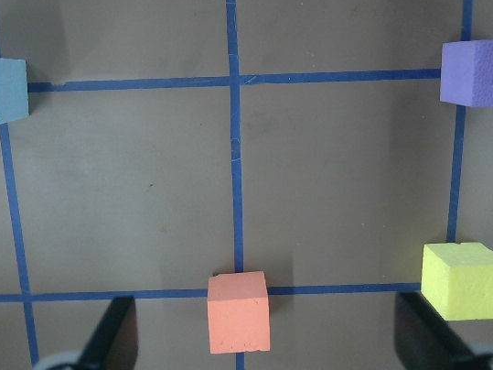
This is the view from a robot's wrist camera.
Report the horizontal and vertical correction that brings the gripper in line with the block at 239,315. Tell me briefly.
That's 0.2 inches to the left and 5.4 inches down.
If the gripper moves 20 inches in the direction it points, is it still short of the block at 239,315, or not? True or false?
False
